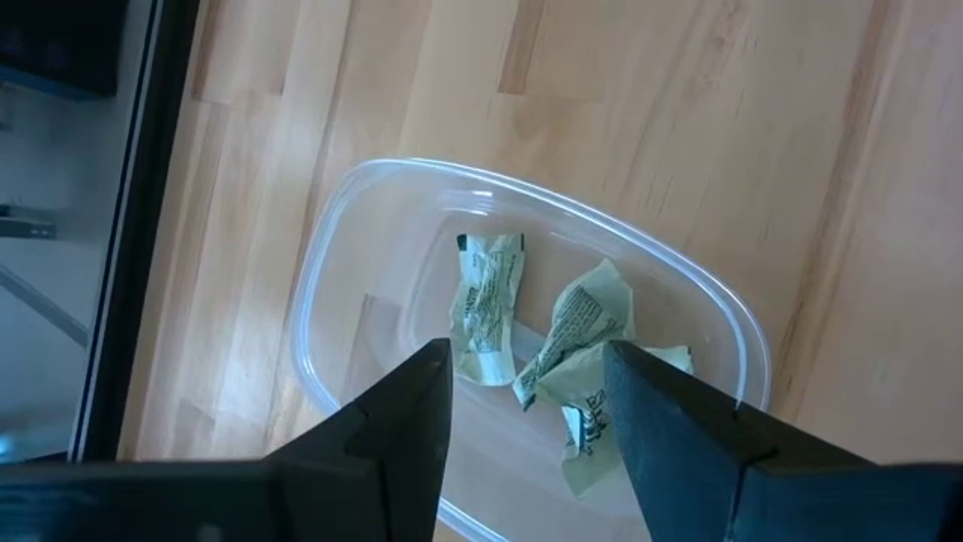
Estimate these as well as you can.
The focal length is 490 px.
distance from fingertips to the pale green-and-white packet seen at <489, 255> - 78 mm
